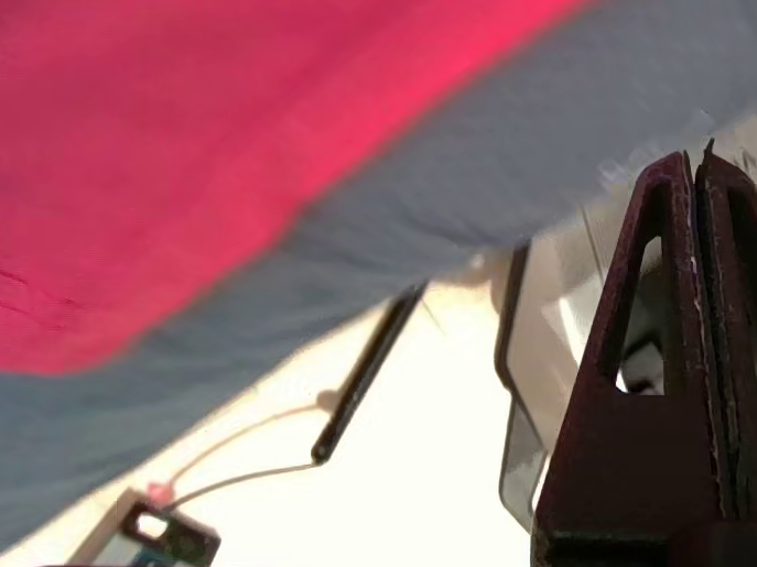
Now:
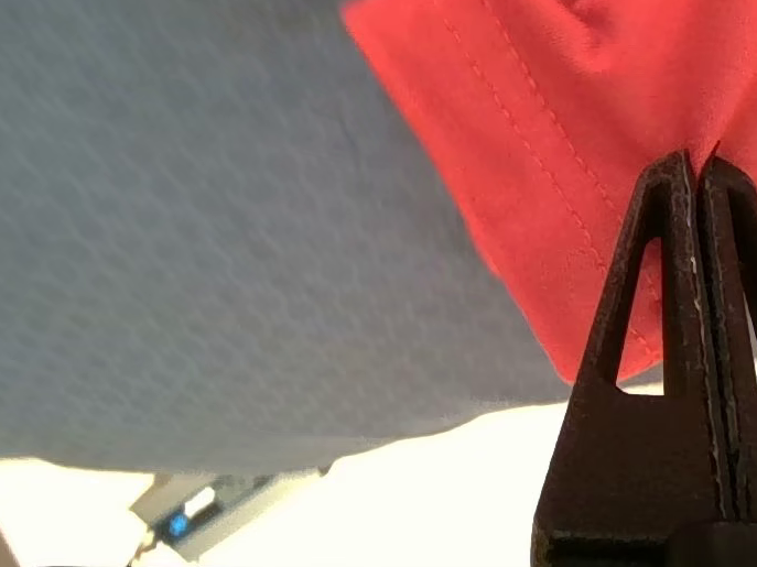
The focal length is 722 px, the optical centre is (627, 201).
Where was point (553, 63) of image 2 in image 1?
out of view
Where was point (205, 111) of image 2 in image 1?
out of view
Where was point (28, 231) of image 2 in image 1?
out of view
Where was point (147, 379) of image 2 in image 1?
out of view
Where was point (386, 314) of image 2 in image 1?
out of view
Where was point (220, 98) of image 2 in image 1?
out of view
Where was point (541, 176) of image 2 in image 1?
out of view
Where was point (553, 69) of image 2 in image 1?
out of view
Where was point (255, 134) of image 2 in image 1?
out of view
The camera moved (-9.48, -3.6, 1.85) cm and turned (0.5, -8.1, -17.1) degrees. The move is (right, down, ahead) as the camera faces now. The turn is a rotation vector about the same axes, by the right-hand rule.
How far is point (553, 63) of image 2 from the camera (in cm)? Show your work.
In image 1: out of view, so can't triangulate
Depth ≈ 13.4 cm
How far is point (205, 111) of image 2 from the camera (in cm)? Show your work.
In image 1: out of view, so can't triangulate
Depth ≈ 14.2 cm
